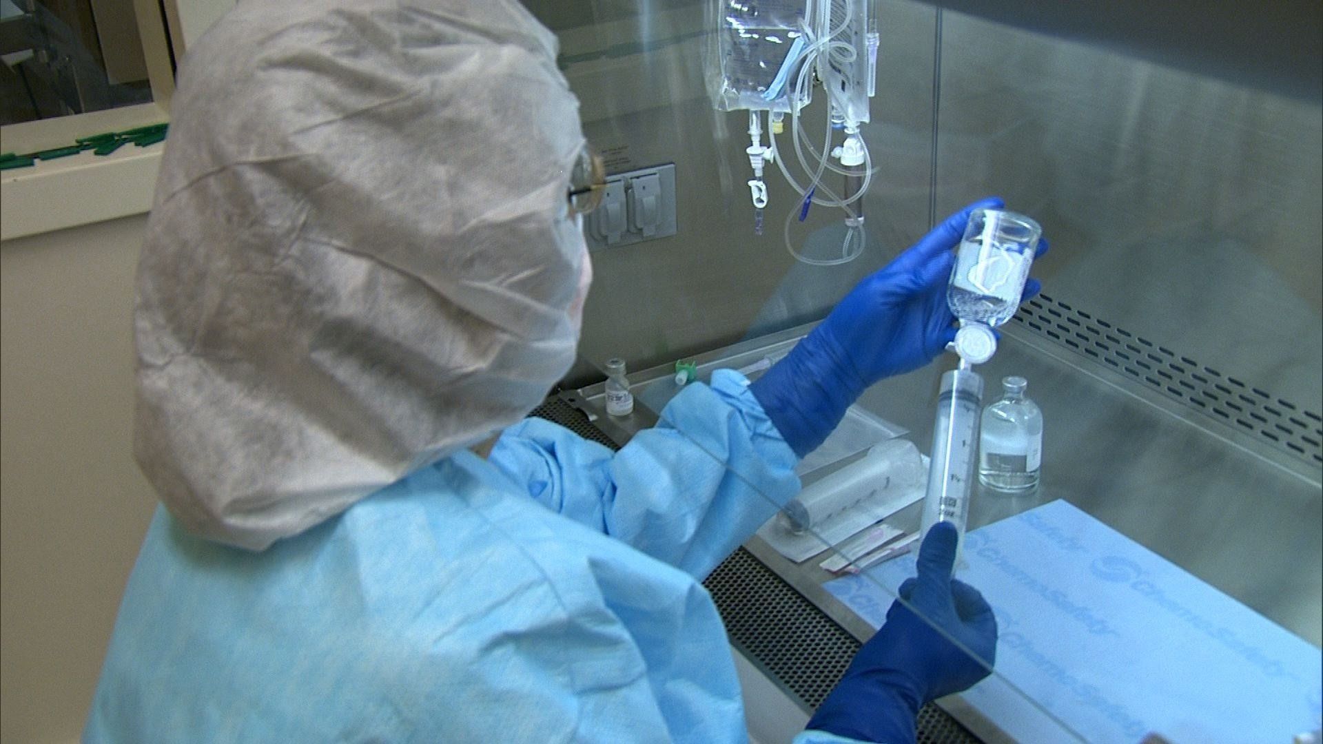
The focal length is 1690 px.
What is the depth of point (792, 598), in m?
1.21
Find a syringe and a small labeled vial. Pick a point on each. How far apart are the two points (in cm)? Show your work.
Syringe: at (954, 449), depth ≈ 100.3 cm
Small labeled vial: at (1011, 441), depth ≈ 101.4 cm
Offset in the image plane ≈ 3.6 cm
Depth offset = 101.4 - 100.3 = 1.1 cm
Total distance = √(offset in the image plane² + depth offset²) = √(3.6² + 1.1²) = 3.8 cm
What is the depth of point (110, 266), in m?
1.25
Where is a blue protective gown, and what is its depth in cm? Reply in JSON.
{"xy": [466, 600], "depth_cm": 85.1}
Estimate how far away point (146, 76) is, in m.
1.31
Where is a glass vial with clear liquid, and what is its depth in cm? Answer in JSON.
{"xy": [991, 266], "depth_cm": 103.1}
